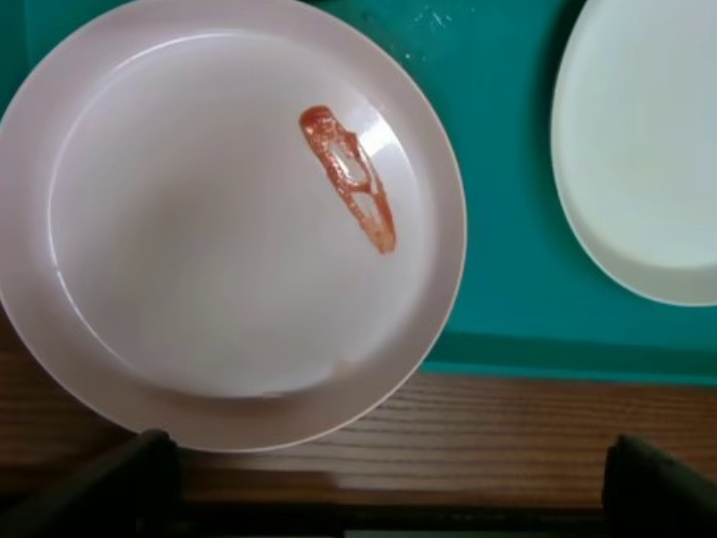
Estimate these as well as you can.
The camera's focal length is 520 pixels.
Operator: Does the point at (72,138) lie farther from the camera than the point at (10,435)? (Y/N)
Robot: N
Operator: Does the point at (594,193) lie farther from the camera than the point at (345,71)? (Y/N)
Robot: Y
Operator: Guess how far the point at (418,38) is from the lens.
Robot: 218 mm.
